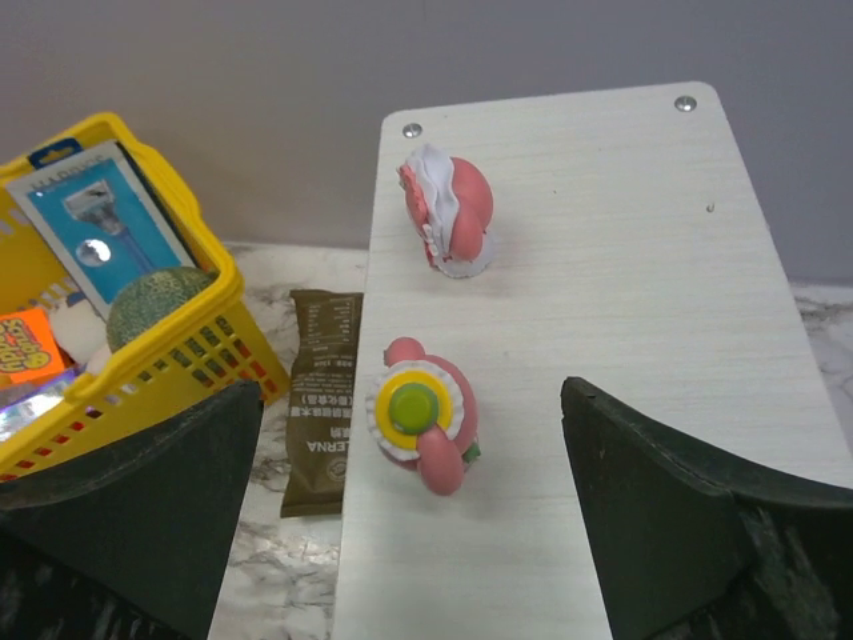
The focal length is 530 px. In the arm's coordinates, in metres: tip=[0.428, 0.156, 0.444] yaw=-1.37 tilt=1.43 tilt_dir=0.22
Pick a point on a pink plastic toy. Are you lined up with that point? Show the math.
Pink plastic toy: at (421, 406)
Going straight down, the gripper lands at: (421, 423)
Offset right in the picture ~ 0.000 m
Offset up in the picture ~ 0.005 m
Picture right, in the arm's axes = (cos(yaw), sin(yaw)) = (cos(-1.37), sin(-1.37)) = (0.199, -0.980)
Picture up, in the arm's axes = (-sin(yaw), cos(yaw)) = (0.980, 0.199)
Move = offset right * picture right + offset up * picture up = 0.000 * (0.199, -0.980) + 0.005 * (0.980, 0.199) = (0.005, 0.001) m
Goal = tip + move = (0.428, 0.156) + (0.005, 0.001) = (0.433, 0.157) m
Distance to move = sqrt(0.005**2 + 0.001**2) = 0.005 m
Lined up (within 0.02 m)? 0.005 < 0.02, so yes
